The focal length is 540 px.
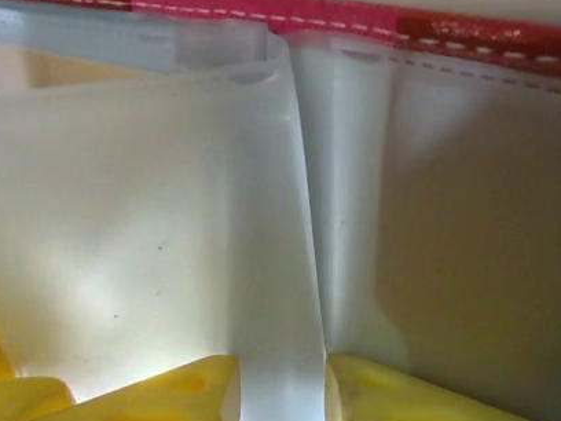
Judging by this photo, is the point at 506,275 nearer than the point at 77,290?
Yes

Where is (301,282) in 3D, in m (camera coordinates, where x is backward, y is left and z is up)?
(-0.082, -0.003, -0.011)

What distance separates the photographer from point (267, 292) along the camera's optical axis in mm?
85

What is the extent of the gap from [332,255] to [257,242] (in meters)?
0.011

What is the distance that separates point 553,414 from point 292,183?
45mm

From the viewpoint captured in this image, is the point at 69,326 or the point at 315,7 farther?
the point at 69,326

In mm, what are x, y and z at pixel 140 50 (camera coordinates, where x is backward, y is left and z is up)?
(-80, 21, 24)

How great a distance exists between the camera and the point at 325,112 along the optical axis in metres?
0.067

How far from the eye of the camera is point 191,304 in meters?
0.089

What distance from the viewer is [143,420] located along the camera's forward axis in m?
0.072

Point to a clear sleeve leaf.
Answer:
[116, 231]

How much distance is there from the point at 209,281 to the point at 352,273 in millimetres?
23

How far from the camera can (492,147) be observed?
0.059m

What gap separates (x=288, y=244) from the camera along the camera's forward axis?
0.260 ft

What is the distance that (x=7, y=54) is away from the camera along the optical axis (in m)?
0.096

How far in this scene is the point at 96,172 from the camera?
0.076 m

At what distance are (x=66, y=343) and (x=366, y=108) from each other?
0.064 metres
